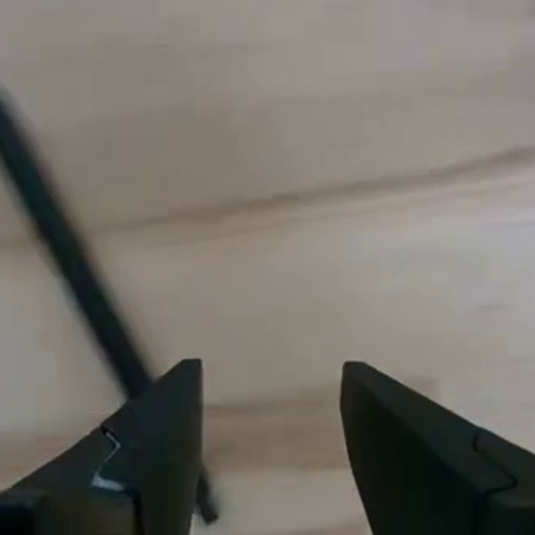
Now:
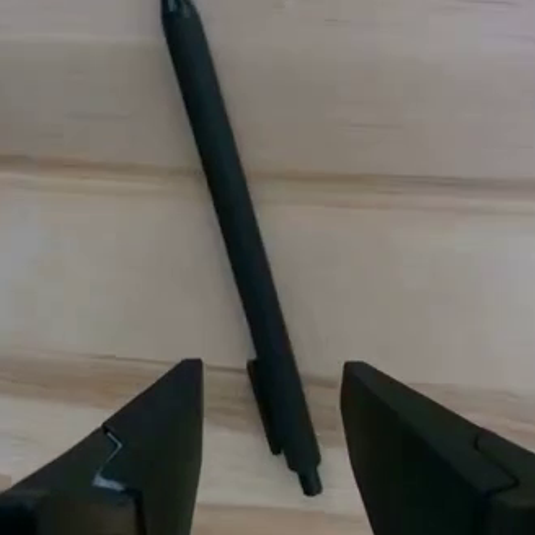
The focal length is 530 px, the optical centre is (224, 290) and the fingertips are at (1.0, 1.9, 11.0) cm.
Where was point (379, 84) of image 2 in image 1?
[183, 128]
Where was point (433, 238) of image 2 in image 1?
[262, 254]
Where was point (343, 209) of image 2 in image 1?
[177, 245]
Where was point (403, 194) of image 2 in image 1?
[227, 220]
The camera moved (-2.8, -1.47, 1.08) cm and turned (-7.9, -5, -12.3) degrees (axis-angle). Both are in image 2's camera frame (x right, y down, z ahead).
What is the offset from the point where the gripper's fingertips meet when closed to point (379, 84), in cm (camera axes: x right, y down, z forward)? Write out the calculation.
In image 1: (183, 128)
Lens distortion: small
Without the rotation = (183, 128) rotated by (7.9, 5, 12.3) degrees = (274, 44)
Disparity in x = 274 - 379 = -105 px
Pixels from centre = 274 - 224 = 50 px
Depth = (focal length × move right - pixels from centre × move ahead) / disparity = (530 × (-2.8) - 50 × 1.08) / (-105) = (-1484 - 54) / (-105) = -1538 / (-105) = 14.6 cm
Right of the camera = (x - centre x) × depth / focal length = (379 - 224) × 14.6 / 530 = 4.3 cm
Down from the camera = (y - centre y) × depth / focal length = (84 - 290) × 14.6 / 530 = -5.7 cm
Offset = (right, down, depth) - fingertips = (4.3, -5.7, 14.6) - (1.0, 1.9, 11.0) = (3.3, -7.6, 3.6) cm
If I closed now, would that point be between the fingertips? no
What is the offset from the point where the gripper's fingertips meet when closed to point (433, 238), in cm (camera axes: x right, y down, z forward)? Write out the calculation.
In image 1: (262, 254)
Lens distortion: small
Without the rotation = (262, 254) rotated by (7.9, 5, 12.3) degrees = (325, 193)
Disparity in x = 325 - 433 = -108 px
Pixels from centre = 325 - 224 = 101 px
Depth = (focal length × move right - pixels from centre × move ahead) / disparity = (530 × (-2.8) - 101 × 1.08) / (-108) = (-1484 - 109.08) / (-108) = -1593.08 / (-108) = 14.8 cm
Right of the camera = (x - centre x) × depth / focal length = (433 - 224) × 14.8 / 530 = 5.8 cm
Down from the camera = (y - centre y) × depth / focal length = (238 - 290) × 14.8 / 530 = -1.5 cm
Offset = (right, down, depth) - fingertips = (5.8, -1.5, 14.8) - (1.0, 1.9, 11.0) = (4.8, -3.4, 3.8) cm
If I closed now, would that point be between the fingertips? no
